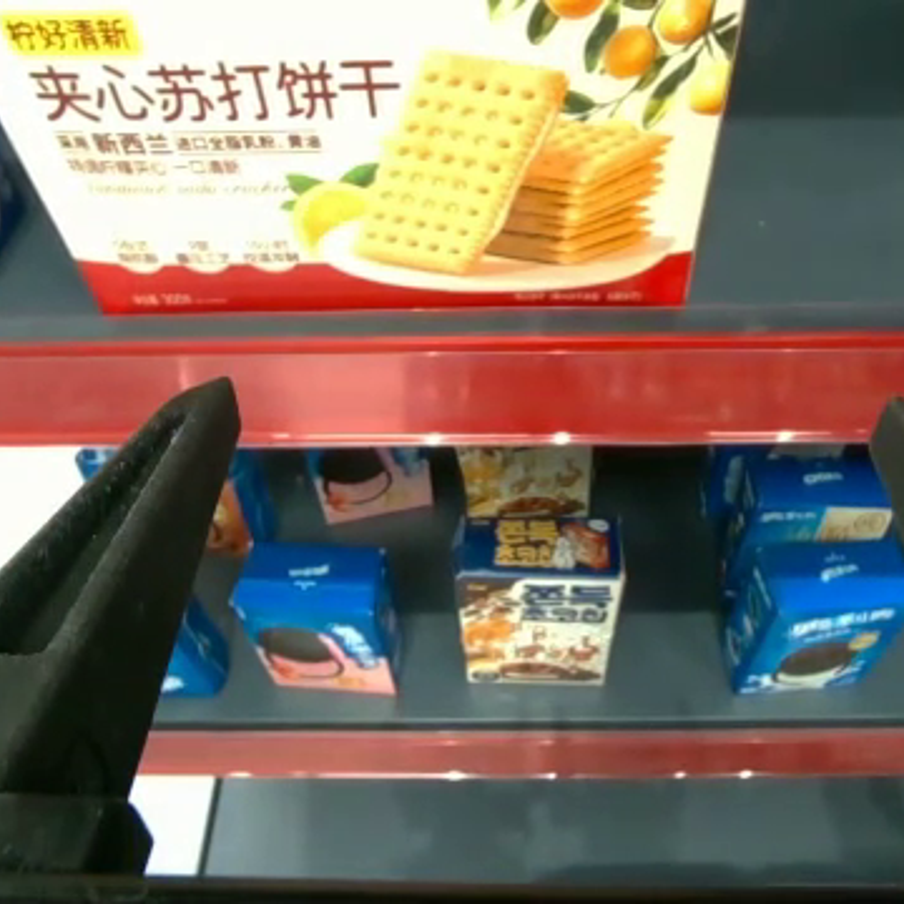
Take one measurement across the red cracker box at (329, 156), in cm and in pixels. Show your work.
Physical span ~ 20.2 cm
Edge pixels: (21, 156), (711, 156)
Span in pixels = 711 - 21 = 690 px
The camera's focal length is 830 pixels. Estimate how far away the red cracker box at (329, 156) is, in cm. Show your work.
Distance = focal length * physical span / span in pixels = 830 * 20.2 / 690 = 24.3 cm
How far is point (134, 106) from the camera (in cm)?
22.7
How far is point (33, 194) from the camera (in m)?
0.334
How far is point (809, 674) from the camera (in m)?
0.601
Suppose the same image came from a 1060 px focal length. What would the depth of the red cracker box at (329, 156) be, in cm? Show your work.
Distance = focal length * physical span / span in pixels = 1060 * 20.2 / 690 = 31.0 cm
